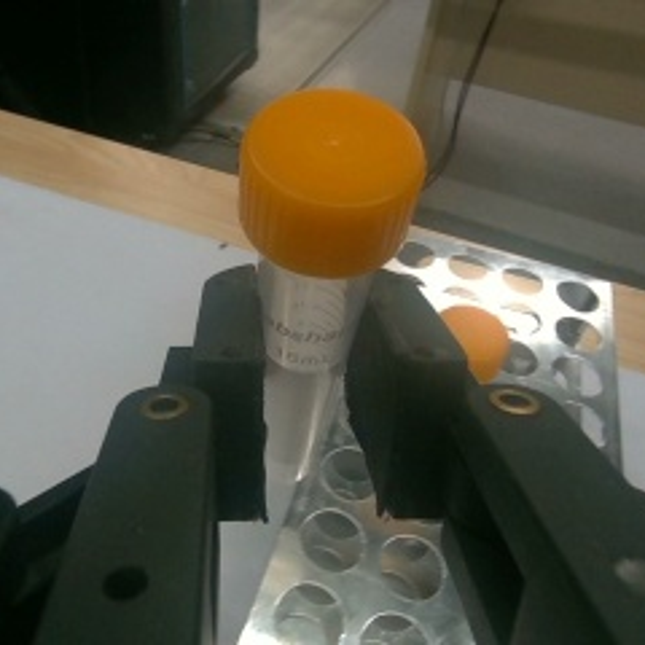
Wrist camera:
how wide would u say the orange cap at column 331, row 157 is
I need it in metres. Number only.
0.019

